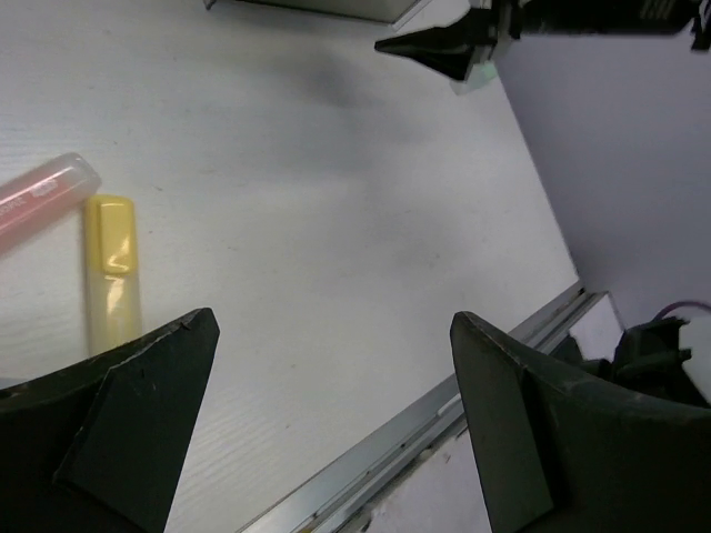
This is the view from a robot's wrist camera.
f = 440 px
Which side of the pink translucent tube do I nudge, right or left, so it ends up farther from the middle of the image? right
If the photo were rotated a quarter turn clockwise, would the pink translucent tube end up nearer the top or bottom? top
